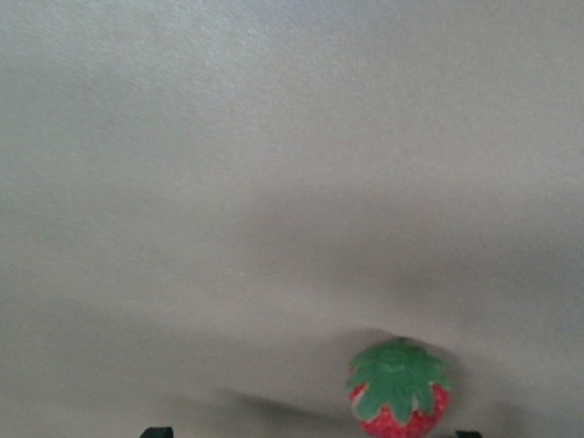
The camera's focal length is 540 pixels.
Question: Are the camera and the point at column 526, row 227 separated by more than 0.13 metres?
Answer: yep

